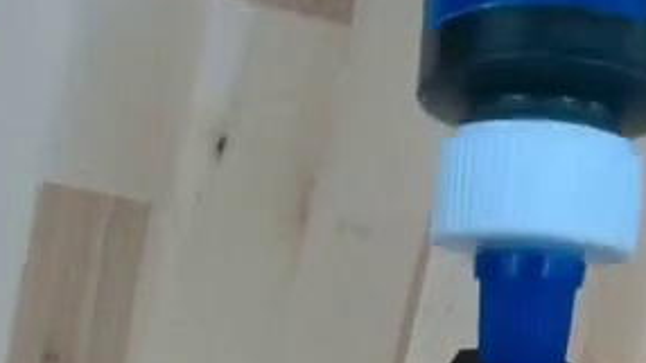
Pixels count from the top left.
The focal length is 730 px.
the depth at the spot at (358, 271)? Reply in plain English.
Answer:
The distance between the lens and the spot at (358, 271) is 255 mm.
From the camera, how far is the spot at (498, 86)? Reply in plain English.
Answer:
The spot at (498, 86) sits 88 mm from the camera.
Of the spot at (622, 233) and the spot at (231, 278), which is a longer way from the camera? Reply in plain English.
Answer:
Of the spot at (622, 233) and the spot at (231, 278), the more remote from the camera is the spot at (231, 278).
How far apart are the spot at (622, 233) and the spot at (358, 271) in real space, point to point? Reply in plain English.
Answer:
In the real scene, the spot at (622, 233) and the spot at (358, 271) are separated by 175 mm, point to point.
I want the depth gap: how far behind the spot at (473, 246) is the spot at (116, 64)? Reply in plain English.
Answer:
The depth of the spot at (116, 64) minus the depth of the spot at (473, 246) comes out to 174 mm.
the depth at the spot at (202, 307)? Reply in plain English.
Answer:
From the viewpoint of this photo, the spot at (202, 307) is 260 mm away.
